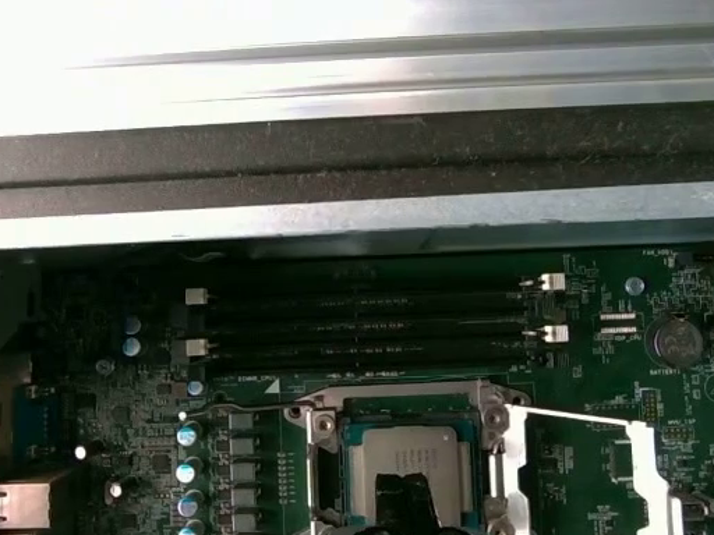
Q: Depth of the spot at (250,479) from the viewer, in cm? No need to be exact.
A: 23 centimetres
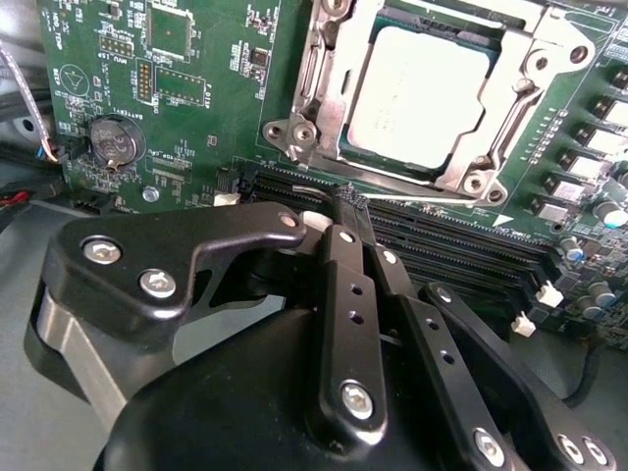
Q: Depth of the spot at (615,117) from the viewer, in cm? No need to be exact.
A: 13 centimetres
